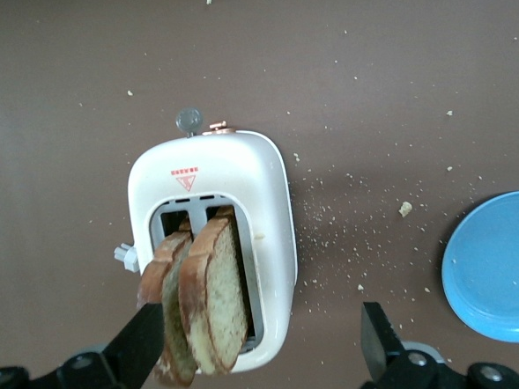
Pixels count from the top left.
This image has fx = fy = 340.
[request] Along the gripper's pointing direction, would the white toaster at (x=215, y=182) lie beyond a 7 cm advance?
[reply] yep
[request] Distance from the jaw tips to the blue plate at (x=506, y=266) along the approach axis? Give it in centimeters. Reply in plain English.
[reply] The blue plate at (x=506, y=266) lies ahead of the gripper tips, along the gripper axis, by 26.8 cm.
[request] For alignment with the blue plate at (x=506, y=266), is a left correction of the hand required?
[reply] nope
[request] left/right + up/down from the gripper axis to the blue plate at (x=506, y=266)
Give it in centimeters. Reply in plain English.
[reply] The in-plane displacement from the gripper axis to the blue plate at (x=506, y=266) amounts to 29.6 cm right and 7.1 cm down.
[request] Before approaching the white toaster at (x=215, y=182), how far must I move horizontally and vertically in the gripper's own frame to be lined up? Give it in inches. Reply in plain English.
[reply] Aligning the claw with the white toaster at (x=215, y=182) in the gripper's own frame takes 1.9 in left and 2.0 in up.
